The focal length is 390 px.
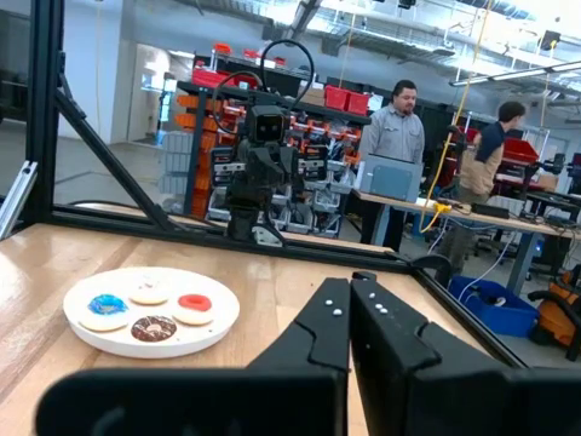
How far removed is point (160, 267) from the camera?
1.970 ft

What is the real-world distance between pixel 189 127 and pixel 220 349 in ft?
7.991

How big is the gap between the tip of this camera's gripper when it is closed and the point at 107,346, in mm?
361

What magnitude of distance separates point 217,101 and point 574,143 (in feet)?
15.306

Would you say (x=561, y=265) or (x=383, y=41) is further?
(x=383, y=41)

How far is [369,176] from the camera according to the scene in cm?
222.3

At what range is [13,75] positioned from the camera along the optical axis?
14.190ft

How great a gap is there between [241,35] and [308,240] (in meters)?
4.362

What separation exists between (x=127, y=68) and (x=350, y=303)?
5077 millimetres

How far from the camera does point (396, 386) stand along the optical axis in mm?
64

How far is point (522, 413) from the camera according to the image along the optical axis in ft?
0.114

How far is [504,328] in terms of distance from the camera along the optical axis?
244.9cm

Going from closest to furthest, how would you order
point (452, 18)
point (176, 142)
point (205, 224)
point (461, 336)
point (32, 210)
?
1. point (461, 336)
2. point (32, 210)
3. point (205, 224)
4. point (176, 142)
5. point (452, 18)

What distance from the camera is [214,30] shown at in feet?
14.964

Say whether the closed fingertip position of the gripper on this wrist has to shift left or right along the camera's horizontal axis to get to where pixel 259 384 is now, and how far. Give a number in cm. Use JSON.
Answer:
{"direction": "left", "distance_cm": 1.8}

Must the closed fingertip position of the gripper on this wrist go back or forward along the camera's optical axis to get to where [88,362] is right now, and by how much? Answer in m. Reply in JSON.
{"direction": "forward", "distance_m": 0.260}

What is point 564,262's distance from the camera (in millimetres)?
3508

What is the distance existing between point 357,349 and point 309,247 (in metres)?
0.720

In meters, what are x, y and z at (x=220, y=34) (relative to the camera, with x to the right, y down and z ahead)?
(-0.803, -2.126, 4.571)

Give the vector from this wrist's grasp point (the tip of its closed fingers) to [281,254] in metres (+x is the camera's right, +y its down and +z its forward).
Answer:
(-0.032, 0.052, 0.651)

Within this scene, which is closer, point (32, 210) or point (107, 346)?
point (107, 346)

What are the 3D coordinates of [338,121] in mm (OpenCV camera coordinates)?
(276, -552, 2240)

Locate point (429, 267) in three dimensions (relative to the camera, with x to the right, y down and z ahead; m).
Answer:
(0.292, 0.103, 0.810)

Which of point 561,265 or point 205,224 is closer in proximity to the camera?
point 205,224

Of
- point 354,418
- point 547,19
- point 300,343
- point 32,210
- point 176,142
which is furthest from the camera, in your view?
point 547,19

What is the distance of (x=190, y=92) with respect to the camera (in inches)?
105.12

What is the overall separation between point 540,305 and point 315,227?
5.208ft
